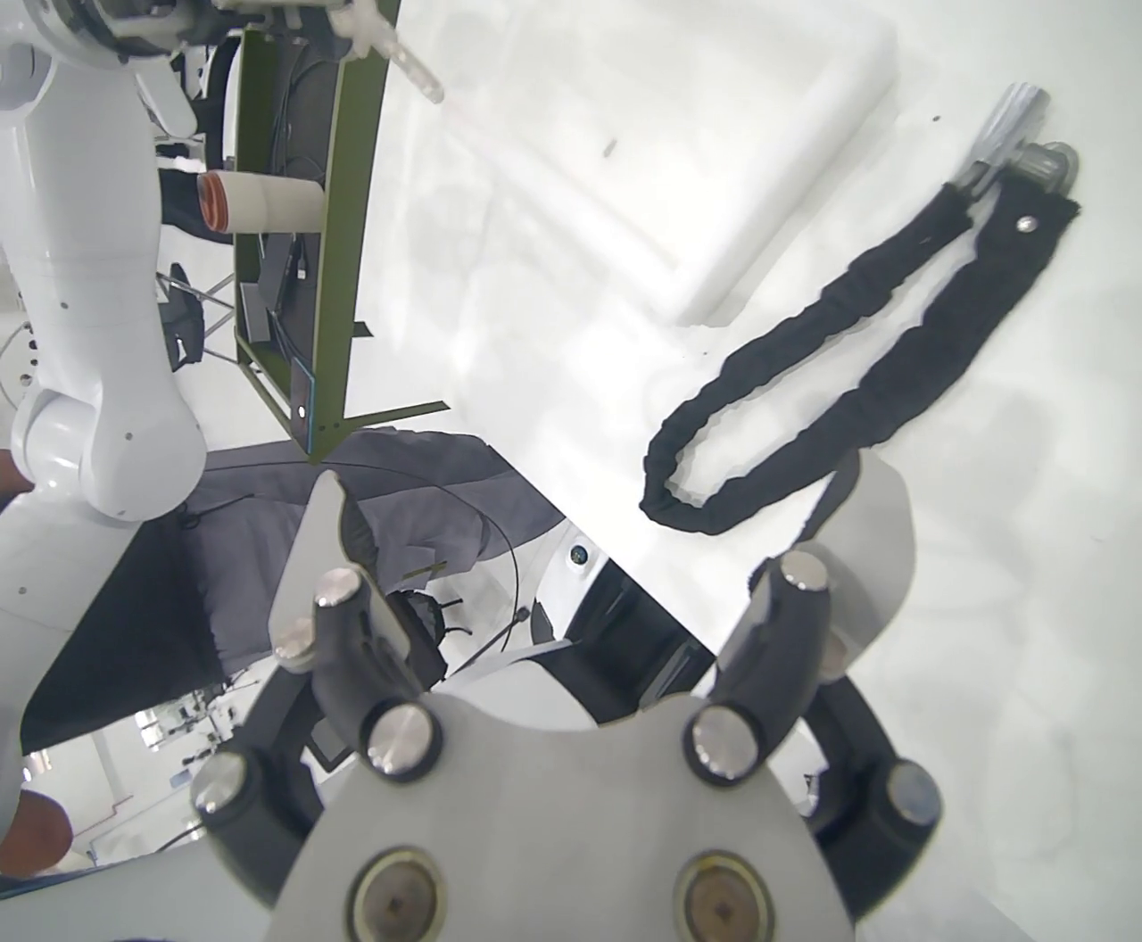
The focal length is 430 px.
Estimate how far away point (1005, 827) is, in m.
0.242
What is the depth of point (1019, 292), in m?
0.182
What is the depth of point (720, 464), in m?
0.305
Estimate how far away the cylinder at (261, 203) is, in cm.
57.1
